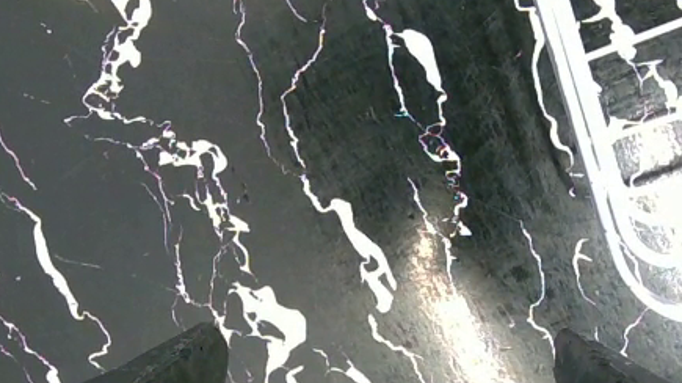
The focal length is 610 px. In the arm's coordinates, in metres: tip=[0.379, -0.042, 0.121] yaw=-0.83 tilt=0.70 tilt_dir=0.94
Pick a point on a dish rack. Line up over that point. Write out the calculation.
Dish rack: pixel (627, 204)
Going straight down, the gripper lands at: (436, 263)
Gap right in the picture ≈ 0.075 m
Gap up in the picture ≈ 0.027 m
Picture right, in the arm's axes = (cos(yaw), sin(yaw)) = (cos(-0.83), sin(-0.83)) = (0.675, -0.738)
Picture up, in the arm's axes = (-sin(yaw), cos(yaw)) = (0.738, 0.675)
Move = gap right × picture right + gap up × picture up = 0.075 × (0.675, -0.738) + 0.027 × (0.738, 0.675) = (0.071, -0.037) m
New position = tip + move = (0.379, -0.042) + (0.071, -0.037) = (0.450, -0.079) m
Distance to move = √(0.071² + (-0.037)²) = 0.080 m
Already lined up (within 0.02 m)? 0.080 ≥ 0.02, so no
